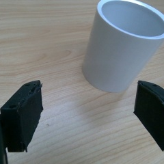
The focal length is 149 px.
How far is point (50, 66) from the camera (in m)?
0.228
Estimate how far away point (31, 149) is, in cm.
15.5
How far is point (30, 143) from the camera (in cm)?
15.8
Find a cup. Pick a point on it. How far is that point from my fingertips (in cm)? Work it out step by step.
Where the fingertips would meet: at (87, 91), depth ~ 11.4 cm
Cup: at (124, 43), depth ~ 15.0 cm
Ahead = object depth - fingertip depth = 15.0 - 11.4 = 3.6 cm
Right of the fingertips ~ 4.1 cm
Down from the fingertips ~ -4.6 cm
Straight-line distance = sqrt(ahead**2 + right**2 + down**2) = sqrt(3.6**2 + 4.1**2 + (-4.6)**2) = 7.1 cm
